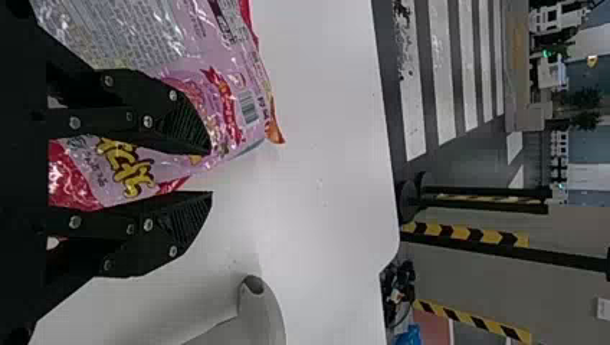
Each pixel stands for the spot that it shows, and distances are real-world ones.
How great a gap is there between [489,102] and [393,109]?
317.6cm

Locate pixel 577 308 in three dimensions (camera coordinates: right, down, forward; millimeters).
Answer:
(1553, 798, 1801)

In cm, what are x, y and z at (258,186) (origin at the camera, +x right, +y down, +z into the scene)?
(-6.0, 1.7, 36.3)

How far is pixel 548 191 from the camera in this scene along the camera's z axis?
214.4 centimetres

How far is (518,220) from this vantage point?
2.163 m

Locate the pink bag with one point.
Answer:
(238, 86)

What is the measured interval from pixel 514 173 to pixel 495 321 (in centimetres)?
528.0

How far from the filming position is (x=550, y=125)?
37.750ft

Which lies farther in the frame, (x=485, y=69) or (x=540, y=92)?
(x=540, y=92)

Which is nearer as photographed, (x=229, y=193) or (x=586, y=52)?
(x=229, y=193)

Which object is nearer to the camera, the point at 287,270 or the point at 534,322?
the point at 287,270

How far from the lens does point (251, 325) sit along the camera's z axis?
0.281 meters

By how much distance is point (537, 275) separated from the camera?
1908mm

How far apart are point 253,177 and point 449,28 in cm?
351.3

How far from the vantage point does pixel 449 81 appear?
10.493ft

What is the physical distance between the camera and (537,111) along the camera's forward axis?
18.011 ft

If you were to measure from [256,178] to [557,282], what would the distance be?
2.238m

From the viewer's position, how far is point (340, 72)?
1.578ft
